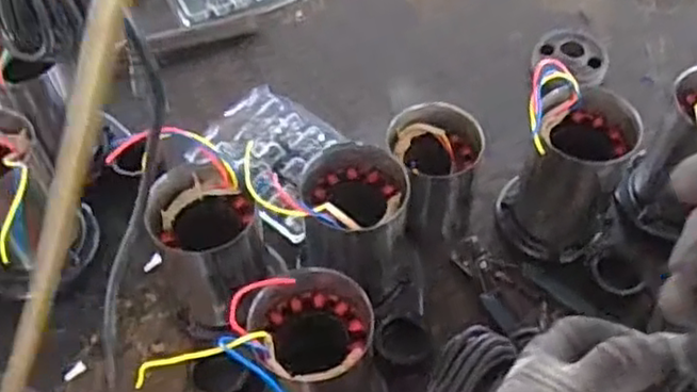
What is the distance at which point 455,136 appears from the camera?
2.368ft

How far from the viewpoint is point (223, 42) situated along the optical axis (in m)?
0.951

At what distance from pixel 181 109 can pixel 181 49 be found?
77 mm

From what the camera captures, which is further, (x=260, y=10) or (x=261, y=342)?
(x=260, y=10)

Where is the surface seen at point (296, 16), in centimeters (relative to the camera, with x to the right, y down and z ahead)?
(-7.0, -24.4, 97.9)

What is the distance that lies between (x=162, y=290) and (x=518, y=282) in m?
0.365

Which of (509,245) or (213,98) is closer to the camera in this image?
(509,245)

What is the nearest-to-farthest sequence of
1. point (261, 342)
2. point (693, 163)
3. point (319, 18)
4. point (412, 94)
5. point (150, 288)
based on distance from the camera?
point (693, 163) < point (261, 342) < point (150, 288) < point (412, 94) < point (319, 18)

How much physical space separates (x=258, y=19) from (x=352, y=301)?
1.726 ft

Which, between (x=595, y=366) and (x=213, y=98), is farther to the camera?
(x=213, y=98)

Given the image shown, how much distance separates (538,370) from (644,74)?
68.3cm

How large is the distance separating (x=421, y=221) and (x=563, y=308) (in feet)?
0.544

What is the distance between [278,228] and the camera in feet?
2.423

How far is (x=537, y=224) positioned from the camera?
729 millimetres

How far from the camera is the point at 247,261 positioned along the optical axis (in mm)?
660

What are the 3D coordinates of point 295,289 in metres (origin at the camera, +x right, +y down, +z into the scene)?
(-0.042, 0.075, 0.580)

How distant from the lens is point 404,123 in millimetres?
717

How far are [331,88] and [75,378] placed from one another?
0.443 metres

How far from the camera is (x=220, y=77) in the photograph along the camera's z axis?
3.120ft

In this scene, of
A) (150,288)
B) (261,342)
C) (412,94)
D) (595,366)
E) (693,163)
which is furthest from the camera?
(412,94)

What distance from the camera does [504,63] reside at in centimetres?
96.3

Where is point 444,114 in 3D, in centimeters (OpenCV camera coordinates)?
(9.6, -8.1, 71.7)

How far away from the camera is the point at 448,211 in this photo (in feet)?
2.421
